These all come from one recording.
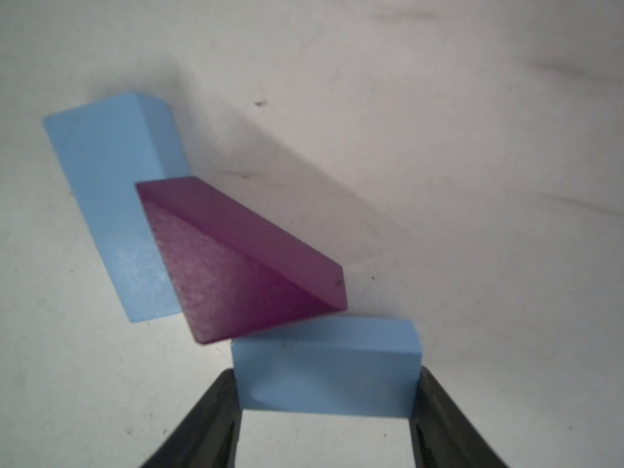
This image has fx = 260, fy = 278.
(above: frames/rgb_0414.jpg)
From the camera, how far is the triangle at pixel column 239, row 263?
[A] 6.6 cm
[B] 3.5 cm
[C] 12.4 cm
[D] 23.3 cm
A

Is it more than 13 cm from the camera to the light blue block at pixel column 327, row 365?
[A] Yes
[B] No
B

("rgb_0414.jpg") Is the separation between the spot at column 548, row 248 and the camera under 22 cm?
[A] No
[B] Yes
B

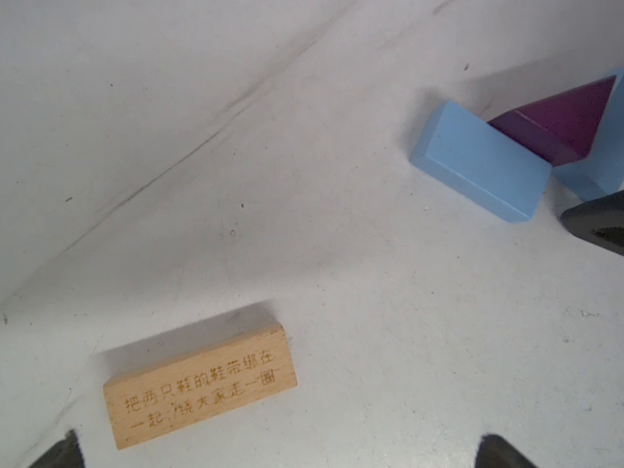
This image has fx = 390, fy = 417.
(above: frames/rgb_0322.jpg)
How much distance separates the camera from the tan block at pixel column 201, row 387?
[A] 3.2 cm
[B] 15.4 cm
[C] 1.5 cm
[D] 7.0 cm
B

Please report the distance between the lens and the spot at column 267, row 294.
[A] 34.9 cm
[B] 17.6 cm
B

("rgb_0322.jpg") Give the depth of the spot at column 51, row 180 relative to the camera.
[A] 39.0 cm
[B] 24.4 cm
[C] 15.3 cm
C

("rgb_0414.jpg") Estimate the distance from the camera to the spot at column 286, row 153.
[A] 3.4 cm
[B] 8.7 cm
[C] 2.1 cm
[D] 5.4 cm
B

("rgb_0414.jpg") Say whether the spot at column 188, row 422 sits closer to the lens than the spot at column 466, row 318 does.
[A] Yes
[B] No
A

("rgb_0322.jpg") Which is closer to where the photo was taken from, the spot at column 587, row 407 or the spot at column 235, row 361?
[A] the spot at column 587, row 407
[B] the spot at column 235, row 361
B

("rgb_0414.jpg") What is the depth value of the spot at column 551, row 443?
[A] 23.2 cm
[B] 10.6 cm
B

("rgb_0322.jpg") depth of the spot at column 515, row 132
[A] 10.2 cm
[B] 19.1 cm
B

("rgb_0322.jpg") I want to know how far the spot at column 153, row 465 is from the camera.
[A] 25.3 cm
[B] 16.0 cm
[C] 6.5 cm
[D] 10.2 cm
B

